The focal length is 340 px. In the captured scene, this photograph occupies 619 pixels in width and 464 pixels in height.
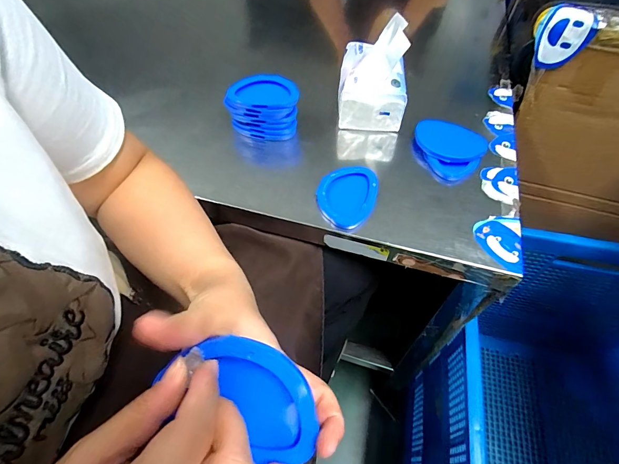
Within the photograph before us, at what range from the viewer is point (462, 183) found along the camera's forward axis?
0.447 meters

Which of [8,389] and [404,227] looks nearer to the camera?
[8,389]

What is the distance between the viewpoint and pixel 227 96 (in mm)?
469

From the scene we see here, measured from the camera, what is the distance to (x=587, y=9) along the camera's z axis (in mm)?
485

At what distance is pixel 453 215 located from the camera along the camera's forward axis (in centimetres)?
41.0

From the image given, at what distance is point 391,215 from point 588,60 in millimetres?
406

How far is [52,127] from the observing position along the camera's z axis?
0.731ft

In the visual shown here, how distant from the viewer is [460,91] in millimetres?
1335

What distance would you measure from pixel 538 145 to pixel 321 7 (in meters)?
0.939

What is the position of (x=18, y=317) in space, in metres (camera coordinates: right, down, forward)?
(-0.140, 0.041, 0.163)

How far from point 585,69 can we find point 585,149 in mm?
153

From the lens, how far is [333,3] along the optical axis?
118.3 cm

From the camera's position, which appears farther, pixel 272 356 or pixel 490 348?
pixel 490 348

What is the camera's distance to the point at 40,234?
0.595 feet

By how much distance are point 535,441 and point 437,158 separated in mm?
862

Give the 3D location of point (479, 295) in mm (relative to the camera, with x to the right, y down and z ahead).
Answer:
(214, 80, 427)

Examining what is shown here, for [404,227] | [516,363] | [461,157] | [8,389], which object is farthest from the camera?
[516,363]

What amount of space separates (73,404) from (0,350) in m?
0.065

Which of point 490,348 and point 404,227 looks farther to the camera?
point 490,348

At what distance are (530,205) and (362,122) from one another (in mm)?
474

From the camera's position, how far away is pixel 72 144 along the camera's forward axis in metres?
0.243

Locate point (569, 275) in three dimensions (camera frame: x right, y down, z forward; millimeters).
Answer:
(566, 95, 740)

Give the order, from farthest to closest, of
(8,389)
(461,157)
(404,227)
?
(461,157), (404,227), (8,389)
